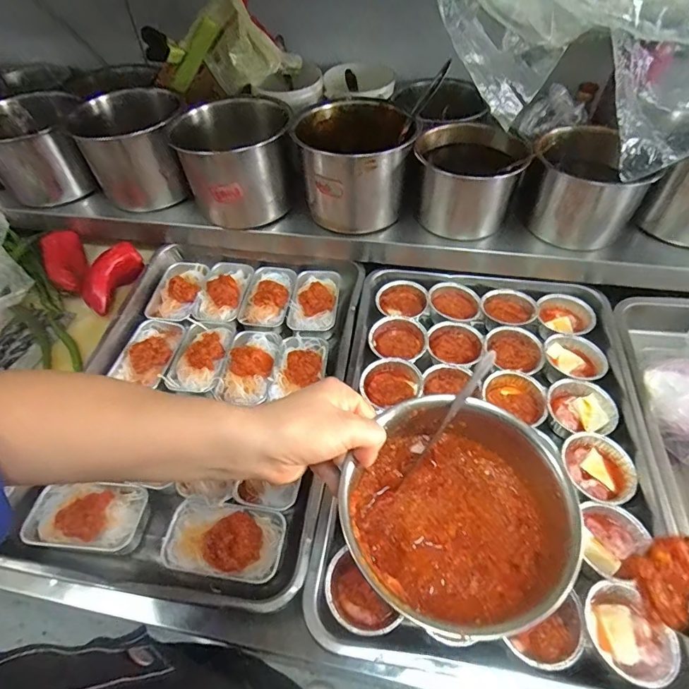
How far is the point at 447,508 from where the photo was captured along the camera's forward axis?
350 millimetres

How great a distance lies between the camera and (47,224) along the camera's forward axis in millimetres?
757

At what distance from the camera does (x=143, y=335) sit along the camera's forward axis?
25.09 inches

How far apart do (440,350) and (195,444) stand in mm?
400

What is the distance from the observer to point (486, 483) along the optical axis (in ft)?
1.200

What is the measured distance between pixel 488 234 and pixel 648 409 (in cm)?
30.9

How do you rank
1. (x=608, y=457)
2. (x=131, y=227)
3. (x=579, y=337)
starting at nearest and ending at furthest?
1. (x=608, y=457)
2. (x=579, y=337)
3. (x=131, y=227)

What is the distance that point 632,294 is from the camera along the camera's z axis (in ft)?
2.013

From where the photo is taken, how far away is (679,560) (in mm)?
298

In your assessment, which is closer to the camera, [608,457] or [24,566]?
[24,566]

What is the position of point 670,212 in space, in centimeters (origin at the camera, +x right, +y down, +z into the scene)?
(45.0, -18.3, 61.0)

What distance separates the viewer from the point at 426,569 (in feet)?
1.057

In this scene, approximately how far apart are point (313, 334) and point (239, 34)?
1.486ft

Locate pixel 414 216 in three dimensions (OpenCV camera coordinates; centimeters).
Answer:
(10.3, -19.1, 65.6)

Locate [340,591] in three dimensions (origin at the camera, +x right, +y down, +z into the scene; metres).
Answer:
(-0.004, 0.235, 0.420)

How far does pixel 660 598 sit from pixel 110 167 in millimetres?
871

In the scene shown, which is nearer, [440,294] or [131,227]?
[440,294]

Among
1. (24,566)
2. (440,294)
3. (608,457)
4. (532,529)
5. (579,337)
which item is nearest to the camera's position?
(532,529)

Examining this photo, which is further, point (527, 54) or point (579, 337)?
point (579, 337)

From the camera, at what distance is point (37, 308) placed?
67.6 cm

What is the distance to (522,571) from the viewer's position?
0.317 m

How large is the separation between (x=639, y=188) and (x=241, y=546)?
616 millimetres

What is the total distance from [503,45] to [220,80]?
512 millimetres
